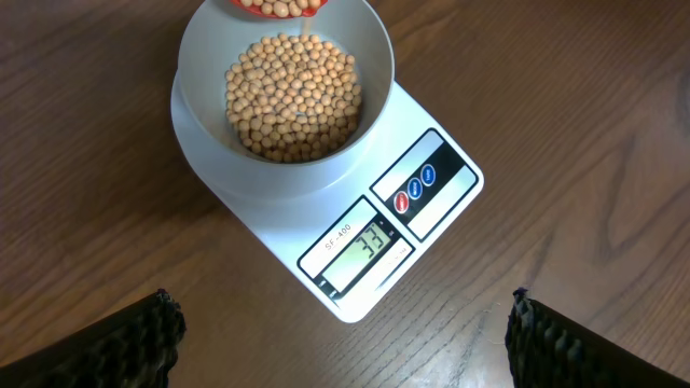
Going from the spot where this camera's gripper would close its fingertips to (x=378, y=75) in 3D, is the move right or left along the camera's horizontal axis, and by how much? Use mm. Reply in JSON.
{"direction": "right", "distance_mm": 20}

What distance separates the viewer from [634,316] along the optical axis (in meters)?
0.271

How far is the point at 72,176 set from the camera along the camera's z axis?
25.8cm

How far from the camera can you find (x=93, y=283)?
0.247 metres

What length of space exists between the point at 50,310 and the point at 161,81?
184 millimetres

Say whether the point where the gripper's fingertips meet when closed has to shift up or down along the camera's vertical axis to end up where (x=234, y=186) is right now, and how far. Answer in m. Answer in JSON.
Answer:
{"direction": "up", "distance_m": 0.038}

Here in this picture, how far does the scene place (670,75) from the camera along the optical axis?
30.8 centimetres

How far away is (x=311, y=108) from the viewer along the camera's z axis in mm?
225

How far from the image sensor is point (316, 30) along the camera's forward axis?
9.47 inches

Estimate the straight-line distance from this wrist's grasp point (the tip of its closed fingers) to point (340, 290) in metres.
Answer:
0.151

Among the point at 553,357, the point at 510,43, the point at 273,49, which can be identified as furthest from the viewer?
the point at 510,43

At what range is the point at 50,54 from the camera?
10.67 inches

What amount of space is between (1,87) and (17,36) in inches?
1.71

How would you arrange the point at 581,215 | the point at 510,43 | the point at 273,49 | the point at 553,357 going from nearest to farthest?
1. the point at 553,357
2. the point at 273,49
3. the point at 581,215
4. the point at 510,43

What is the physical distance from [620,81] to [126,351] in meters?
0.391

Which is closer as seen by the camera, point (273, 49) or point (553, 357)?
point (553, 357)

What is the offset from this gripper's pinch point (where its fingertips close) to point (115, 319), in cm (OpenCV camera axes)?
(-4.9, -0.7, -2.1)

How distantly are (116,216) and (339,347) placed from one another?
7.45 inches

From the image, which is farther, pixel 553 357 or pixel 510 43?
pixel 510 43

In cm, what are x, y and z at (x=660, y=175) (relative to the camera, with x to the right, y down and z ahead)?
(26.4, -1.6, 29.2)

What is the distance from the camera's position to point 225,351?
0.247 metres

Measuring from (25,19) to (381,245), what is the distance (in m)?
0.328

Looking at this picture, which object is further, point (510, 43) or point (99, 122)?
point (510, 43)

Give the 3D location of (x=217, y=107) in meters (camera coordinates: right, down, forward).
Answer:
(-0.081, -0.054, 0.217)

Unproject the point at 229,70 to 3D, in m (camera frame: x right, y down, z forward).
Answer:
(-0.078, -0.082, 0.229)

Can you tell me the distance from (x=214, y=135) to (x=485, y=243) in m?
0.210

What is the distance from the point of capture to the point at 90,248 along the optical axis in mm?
251
